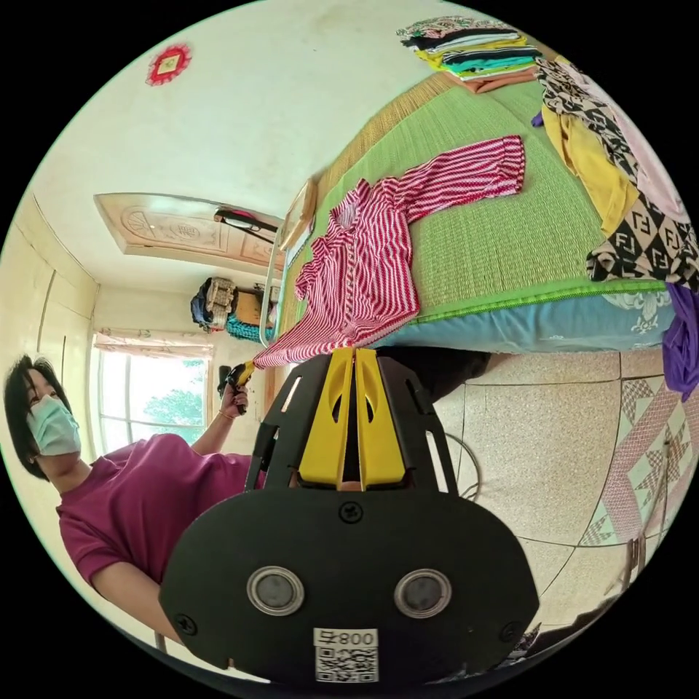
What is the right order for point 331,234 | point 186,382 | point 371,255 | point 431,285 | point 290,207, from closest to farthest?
point 431,285, point 371,255, point 331,234, point 290,207, point 186,382

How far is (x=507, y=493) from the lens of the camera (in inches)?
26.24

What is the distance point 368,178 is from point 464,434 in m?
1.317

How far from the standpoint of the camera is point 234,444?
11.156 feet

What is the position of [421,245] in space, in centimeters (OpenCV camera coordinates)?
(17.8, -26.9, 43.6)

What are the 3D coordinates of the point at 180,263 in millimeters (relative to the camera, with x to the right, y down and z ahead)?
(-2344, -1268, 2043)

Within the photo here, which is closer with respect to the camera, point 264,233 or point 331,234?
point 331,234

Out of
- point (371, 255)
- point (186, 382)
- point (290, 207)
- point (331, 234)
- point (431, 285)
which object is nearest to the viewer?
point (431, 285)

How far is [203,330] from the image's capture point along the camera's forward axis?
314.0 cm

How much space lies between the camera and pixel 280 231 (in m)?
1.476

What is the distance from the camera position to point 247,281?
2678 millimetres

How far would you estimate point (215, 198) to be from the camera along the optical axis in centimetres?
119.6

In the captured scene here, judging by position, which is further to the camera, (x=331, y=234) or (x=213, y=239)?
(x=213, y=239)

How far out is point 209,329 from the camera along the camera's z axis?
112.76 inches

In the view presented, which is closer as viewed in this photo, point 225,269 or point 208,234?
point 208,234

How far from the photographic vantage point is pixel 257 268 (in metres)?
2.476

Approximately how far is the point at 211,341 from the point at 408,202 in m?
3.884

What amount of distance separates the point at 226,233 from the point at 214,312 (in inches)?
46.41

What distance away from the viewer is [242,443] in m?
3.514

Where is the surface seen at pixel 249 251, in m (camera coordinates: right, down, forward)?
(-1.254, -1.303, 2.163)

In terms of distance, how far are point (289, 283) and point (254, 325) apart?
1.931 meters

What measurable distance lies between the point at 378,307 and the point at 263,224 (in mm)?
1695

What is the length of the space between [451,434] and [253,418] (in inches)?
150.04
